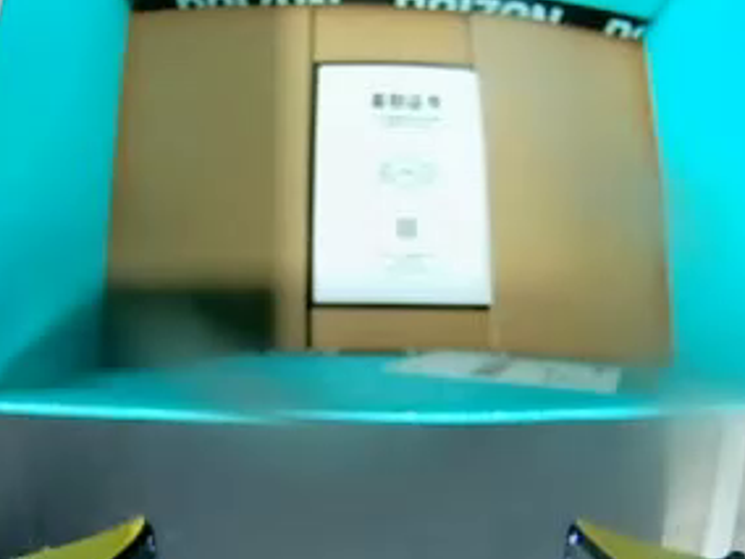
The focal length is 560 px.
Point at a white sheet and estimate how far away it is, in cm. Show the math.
Position in the image: (402, 187)
Endpoints: (312, 184), (485, 186)
Size in the image = sqrt((485 - 312)**2 + (186 - 184)**2) = 173 px
True size ~ 11.2 cm
Distance = focal length * true size / size in the image = 560 * 11.2 / 173 = 36.3 cm
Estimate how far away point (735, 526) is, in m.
0.357
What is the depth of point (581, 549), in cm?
9.5
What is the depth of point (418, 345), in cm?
34.7
